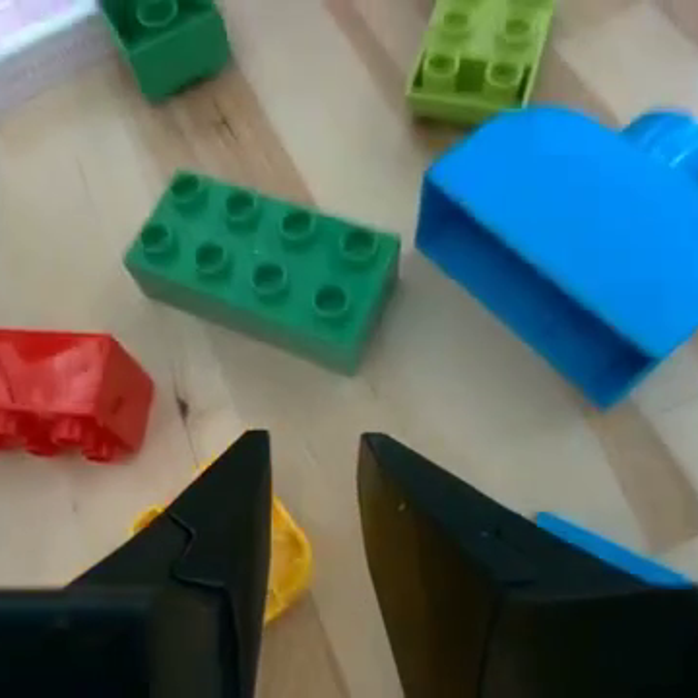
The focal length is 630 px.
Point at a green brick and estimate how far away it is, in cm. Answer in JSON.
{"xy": [278, 270], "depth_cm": 15.3}
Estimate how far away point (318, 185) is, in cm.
18.5
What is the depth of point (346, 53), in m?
0.20
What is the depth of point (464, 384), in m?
0.16
